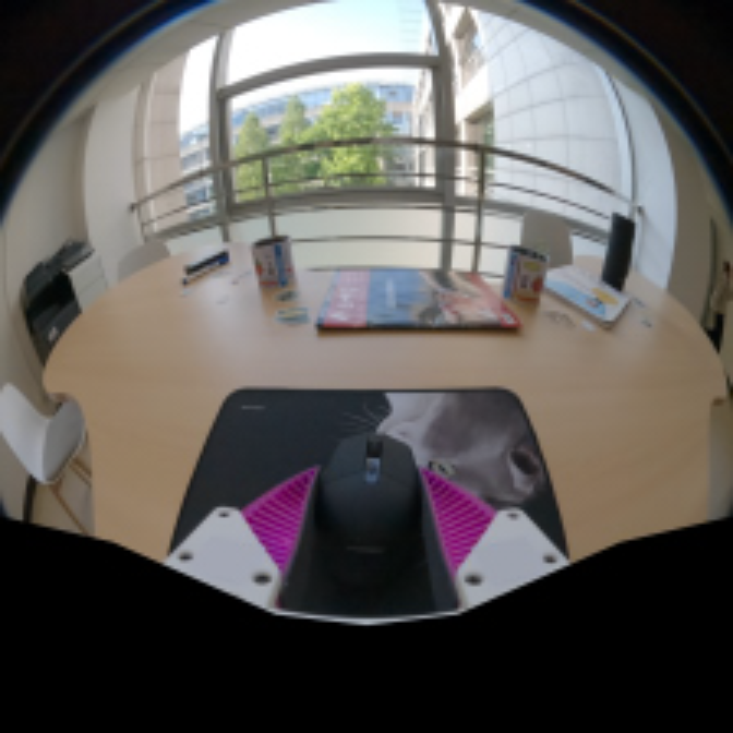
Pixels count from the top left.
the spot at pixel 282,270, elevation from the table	3 cm
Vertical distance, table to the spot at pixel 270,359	0 cm
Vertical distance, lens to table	20 cm
